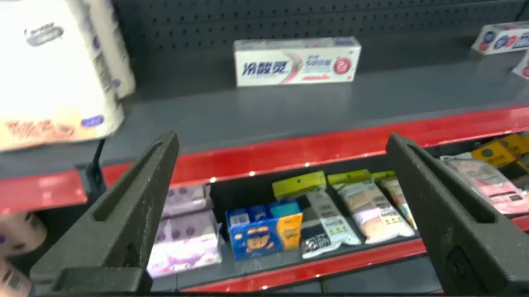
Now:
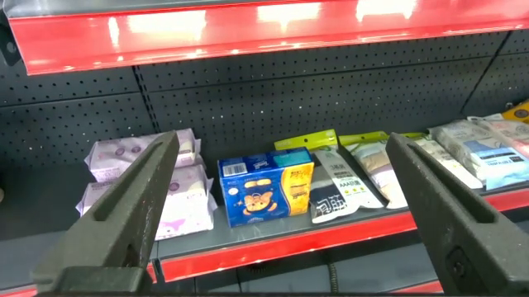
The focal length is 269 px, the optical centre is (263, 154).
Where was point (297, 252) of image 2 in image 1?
[290, 281]
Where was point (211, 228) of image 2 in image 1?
[220, 261]
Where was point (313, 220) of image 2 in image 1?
[303, 256]
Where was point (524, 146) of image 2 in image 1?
[484, 186]
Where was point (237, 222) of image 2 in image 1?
[241, 256]
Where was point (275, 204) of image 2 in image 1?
[272, 243]
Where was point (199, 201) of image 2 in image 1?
[211, 244]
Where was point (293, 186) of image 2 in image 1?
[286, 230]
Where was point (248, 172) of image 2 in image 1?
[250, 222]
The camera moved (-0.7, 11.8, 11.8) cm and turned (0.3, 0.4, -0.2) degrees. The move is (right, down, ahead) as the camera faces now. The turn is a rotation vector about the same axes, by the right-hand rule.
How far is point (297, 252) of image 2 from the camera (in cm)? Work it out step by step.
In image 1: (290, 281)
Lens distortion: small
Without the rotation = (290, 281) rotated by (-0.3, -0.4, 0.2) degrees = (288, 283)
Parallax in y = 283 − 252 = 31 px
Pixels from centre = 283 − 154 = 129 px
Depth = (focal length × move down − pixels from centre × move ahead) / parallax = (269 × 11.8 − 129 × 11.8) / 31 = (3174.2 − 1522.2) / 31 = 1652 / 31 = 53.3 cm
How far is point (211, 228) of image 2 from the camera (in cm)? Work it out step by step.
In image 1: (220, 261)
Lens distortion: small
Without the rotation = (220, 261) rotated by (-0.3, -0.4, 0.2) degrees = (218, 263)
Parallax in y = 263 − 228 = 35 px
Pixels from centre = 263 − 154 = 109 px
Depth = (focal length × move down − pixels from centre × move ahead) / parallax = (269 × 11.8 − 109 × 11.8) / 35 = (3174.2 − 1286.2) / 35 = 1888 / 35 = 53.9 cm
